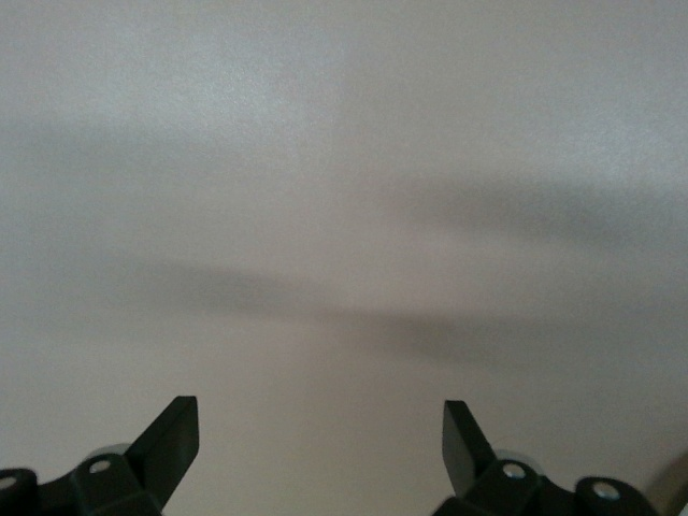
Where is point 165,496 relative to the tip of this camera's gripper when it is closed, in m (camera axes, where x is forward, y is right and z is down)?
(-0.039, -0.045, 0.009)

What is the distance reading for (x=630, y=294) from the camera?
26.4cm

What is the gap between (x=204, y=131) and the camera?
26.2 cm

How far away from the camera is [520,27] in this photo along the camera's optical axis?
231mm

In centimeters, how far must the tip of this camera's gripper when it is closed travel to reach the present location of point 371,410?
14.8

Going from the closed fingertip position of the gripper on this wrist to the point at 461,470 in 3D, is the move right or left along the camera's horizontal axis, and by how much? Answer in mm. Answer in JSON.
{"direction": "right", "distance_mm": 44}

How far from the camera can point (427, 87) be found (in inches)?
9.58

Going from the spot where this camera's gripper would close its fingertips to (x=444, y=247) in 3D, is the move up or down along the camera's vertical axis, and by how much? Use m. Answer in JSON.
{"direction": "up", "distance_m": 0.072}

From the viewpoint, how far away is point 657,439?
0.946 feet

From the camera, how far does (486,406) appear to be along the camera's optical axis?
11.57 inches

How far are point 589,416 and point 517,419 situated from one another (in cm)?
4.9

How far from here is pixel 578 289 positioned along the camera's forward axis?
0.266 metres

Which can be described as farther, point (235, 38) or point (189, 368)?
point (189, 368)

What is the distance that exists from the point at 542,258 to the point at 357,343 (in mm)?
133

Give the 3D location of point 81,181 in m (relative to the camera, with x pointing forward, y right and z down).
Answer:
(0.278, -0.180, -0.055)

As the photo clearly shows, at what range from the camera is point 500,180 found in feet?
0.831

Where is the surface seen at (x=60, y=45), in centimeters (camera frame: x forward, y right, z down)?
(25.7, -17.8, -13.5)

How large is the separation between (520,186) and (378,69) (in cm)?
11.0

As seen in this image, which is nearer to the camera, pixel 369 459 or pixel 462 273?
pixel 462 273

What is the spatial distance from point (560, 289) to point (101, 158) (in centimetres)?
31.2

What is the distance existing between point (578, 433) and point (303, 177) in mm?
261

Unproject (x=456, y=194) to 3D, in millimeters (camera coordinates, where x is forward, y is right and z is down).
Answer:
(258, 67, -42)

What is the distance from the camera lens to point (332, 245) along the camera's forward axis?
0.273 m

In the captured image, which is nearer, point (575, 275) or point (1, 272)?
point (575, 275)

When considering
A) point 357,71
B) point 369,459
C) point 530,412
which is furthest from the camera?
point 369,459

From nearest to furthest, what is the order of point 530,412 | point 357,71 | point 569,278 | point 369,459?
point 357,71 < point 569,278 < point 530,412 < point 369,459

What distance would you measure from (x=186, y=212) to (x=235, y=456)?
19.2cm
